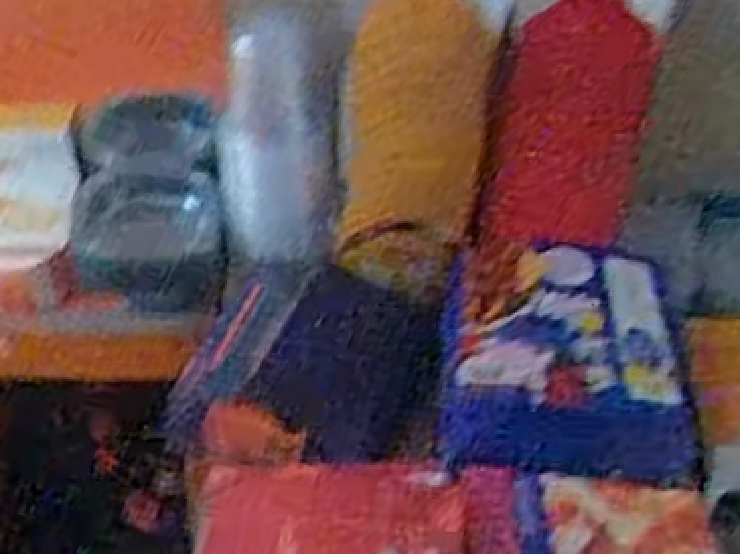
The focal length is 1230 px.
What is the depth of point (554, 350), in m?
0.902
